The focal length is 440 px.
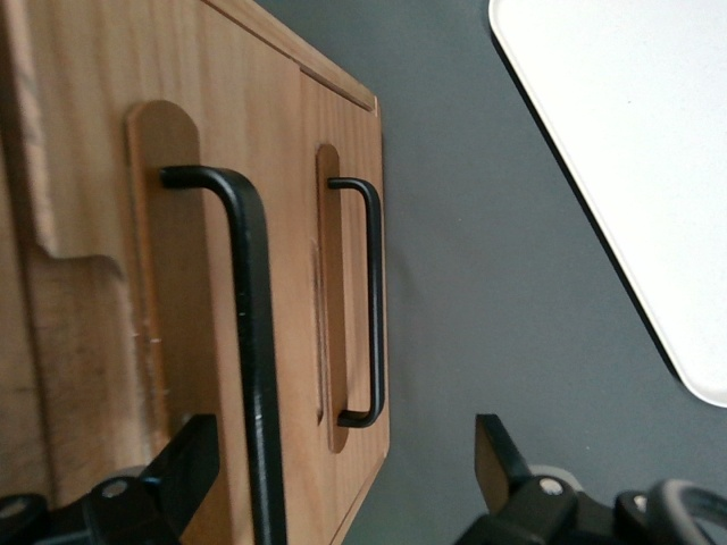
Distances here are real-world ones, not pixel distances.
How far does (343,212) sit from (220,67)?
149mm

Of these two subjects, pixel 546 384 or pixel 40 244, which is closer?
pixel 40 244

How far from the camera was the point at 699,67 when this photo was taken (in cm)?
32.0

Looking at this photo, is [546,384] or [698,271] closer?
[698,271]

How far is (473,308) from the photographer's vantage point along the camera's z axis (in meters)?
0.405

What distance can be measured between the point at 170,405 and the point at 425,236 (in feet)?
0.981

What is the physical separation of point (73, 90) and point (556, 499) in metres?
0.156

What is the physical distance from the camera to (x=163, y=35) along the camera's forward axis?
0.147 meters

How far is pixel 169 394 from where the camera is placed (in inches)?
5.75

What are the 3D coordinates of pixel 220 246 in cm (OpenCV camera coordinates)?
(-5.8, -1.0, 17.1)

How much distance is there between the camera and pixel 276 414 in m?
0.148

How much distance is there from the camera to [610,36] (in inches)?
13.11

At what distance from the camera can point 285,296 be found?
23.3 centimetres

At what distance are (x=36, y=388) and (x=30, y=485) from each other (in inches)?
0.98

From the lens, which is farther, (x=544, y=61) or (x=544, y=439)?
(x=544, y=439)

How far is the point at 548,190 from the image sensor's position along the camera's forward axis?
36.8 cm

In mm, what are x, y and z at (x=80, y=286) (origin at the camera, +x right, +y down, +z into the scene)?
(-83, 4, 125)

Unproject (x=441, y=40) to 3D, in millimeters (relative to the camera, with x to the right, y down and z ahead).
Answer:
(62, -201, 374)

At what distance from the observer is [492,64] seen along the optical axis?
365 millimetres

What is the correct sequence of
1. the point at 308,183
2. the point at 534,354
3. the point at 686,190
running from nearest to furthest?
the point at 308,183 < the point at 686,190 < the point at 534,354

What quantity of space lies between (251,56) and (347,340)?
19.7 centimetres

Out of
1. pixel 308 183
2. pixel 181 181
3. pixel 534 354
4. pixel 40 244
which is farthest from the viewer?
pixel 534 354

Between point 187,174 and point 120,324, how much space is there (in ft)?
0.169
